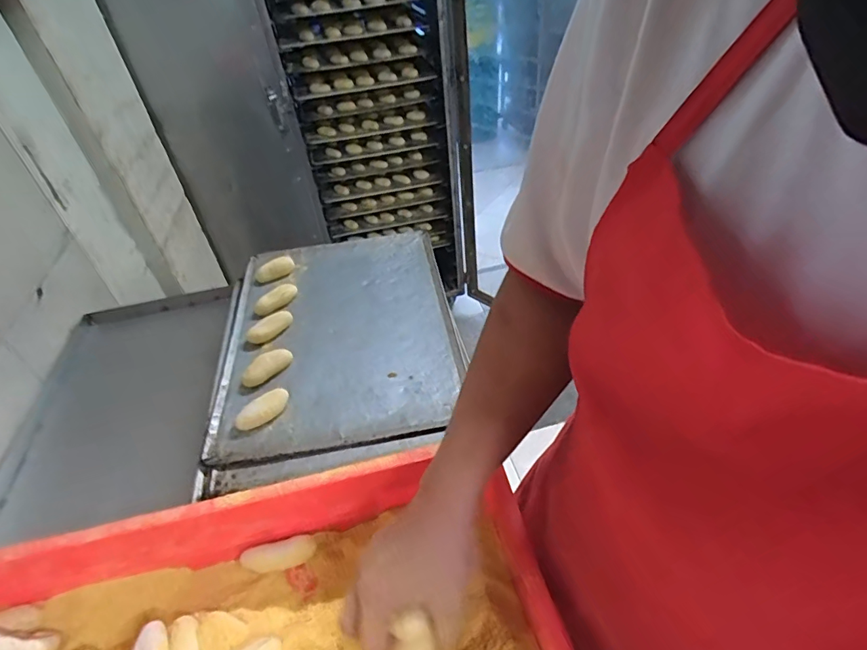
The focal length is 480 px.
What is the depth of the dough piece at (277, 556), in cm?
51.0
